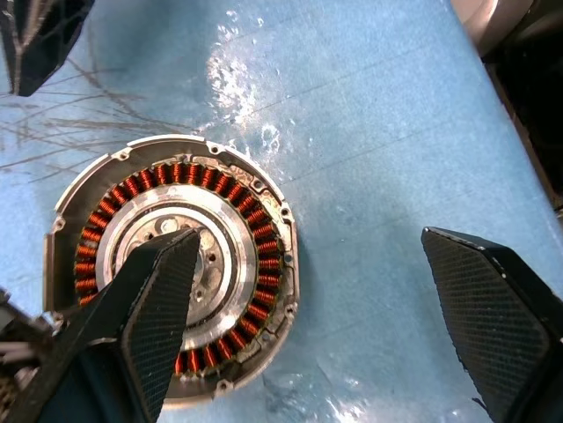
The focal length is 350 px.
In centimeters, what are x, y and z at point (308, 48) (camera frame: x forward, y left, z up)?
(16.7, -1.3, 8.1)

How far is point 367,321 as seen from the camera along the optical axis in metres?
0.148

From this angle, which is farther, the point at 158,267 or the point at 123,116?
the point at 123,116

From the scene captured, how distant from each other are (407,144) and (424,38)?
5.4 cm

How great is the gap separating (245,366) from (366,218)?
0.266ft

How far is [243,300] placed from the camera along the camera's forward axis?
119 millimetres

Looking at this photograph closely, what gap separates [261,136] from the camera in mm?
162

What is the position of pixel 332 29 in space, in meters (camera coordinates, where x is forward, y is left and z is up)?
(0.167, -0.025, 0.091)

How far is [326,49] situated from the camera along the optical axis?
0.166 meters

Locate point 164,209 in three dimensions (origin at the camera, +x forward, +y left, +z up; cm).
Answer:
(12.4, 4.2, 0.2)

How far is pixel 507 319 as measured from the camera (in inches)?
2.61

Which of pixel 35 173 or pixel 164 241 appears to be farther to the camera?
pixel 35 173

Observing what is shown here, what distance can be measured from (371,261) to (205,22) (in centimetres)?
14.1

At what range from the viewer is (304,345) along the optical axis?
0.481 feet

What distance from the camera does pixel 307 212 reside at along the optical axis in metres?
0.157

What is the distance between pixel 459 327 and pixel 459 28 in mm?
149

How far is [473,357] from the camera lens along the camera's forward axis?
7.9 centimetres

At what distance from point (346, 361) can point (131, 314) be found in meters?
0.110

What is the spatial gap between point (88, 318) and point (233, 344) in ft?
0.211

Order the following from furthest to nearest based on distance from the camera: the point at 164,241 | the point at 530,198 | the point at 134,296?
the point at 530,198 → the point at 164,241 → the point at 134,296

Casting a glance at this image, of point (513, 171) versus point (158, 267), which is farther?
point (513, 171)

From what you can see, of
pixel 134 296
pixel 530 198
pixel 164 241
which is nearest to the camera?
pixel 134 296

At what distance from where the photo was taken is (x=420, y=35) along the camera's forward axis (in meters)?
0.166
